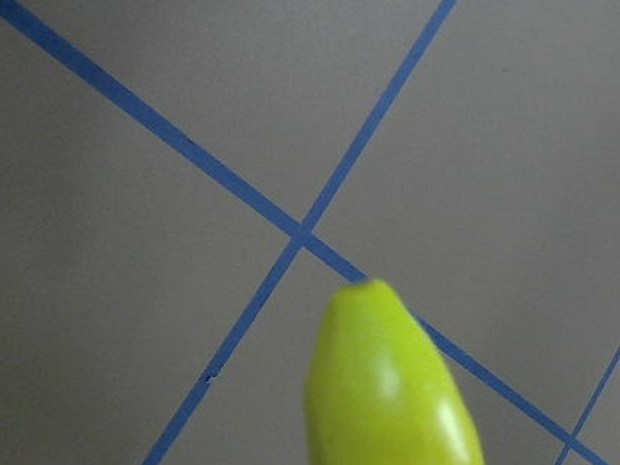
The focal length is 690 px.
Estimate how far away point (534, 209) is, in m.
0.556
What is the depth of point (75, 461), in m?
0.378
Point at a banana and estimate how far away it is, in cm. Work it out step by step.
Location: (397, 461)
Opposite edges: (309, 440), (472, 423)
Span in pixels = √((472 - 309)² + (440 - 423)²) = 164 px
Physical span ≈ 4.3 cm
Distance from the camera = focal length × physical span / span in pixels = 690 × 4.3 / 164 = 18.1 cm
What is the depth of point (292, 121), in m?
0.410
